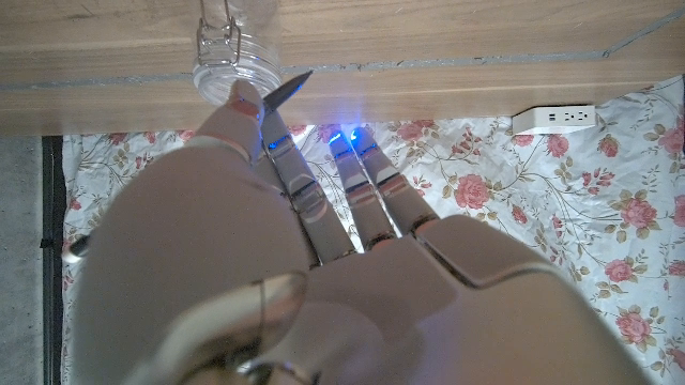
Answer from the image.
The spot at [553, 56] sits 35 cm from the camera.
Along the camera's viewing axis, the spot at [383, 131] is 61 cm out.
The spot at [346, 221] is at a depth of 60 cm.
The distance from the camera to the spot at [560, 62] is 36 cm.
